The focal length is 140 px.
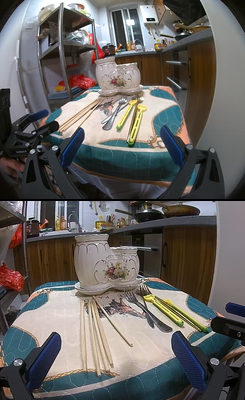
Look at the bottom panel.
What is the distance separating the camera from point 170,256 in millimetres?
726

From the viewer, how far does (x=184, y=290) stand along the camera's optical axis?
2.212 feet

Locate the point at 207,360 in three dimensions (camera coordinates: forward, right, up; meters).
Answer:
(0.069, 0.055, -0.039)

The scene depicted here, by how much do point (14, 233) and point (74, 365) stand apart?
107.7 centimetres

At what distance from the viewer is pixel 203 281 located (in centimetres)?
55.0

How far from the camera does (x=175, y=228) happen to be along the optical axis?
62.8 centimetres

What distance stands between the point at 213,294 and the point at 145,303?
0.295 meters

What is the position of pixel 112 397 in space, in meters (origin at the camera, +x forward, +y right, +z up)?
(0.122, -0.009, -0.105)

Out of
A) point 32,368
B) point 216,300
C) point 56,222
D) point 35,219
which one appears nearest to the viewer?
point 32,368

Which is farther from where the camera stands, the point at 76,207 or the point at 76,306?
the point at 76,207

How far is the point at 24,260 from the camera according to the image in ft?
2.441

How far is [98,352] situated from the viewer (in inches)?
6.40

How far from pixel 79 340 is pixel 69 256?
1.561m

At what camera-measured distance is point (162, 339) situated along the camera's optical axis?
0.188 metres

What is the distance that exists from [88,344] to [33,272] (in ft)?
5.349

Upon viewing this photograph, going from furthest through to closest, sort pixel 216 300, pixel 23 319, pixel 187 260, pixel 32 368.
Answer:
pixel 187 260 > pixel 216 300 > pixel 23 319 > pixel 32 368

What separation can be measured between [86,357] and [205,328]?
0.621 ft

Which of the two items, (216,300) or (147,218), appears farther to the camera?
(147,218)

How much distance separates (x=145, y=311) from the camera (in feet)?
0.881

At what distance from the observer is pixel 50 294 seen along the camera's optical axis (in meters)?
0.331

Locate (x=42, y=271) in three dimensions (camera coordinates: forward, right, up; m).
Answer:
(1.427, -0.969, 0.346)

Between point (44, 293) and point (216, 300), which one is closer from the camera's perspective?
point (44, 293)

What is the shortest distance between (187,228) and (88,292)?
0.578m
